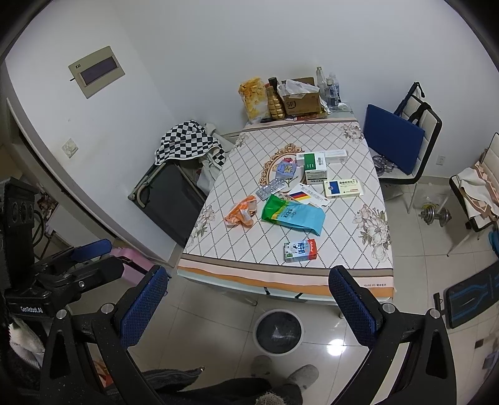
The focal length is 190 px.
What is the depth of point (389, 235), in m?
0.45
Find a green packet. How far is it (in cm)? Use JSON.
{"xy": [292, 214], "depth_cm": 55.9}
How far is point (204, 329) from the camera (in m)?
1.10
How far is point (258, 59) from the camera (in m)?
0.90
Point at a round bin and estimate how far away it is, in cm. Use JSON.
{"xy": [278, 332], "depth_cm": 94.6}
